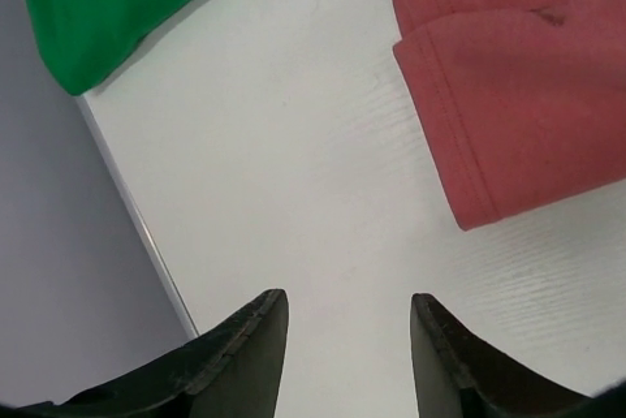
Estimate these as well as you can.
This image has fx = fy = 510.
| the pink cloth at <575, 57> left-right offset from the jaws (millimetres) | 94 right |
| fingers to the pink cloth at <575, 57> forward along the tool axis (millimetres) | 117 |
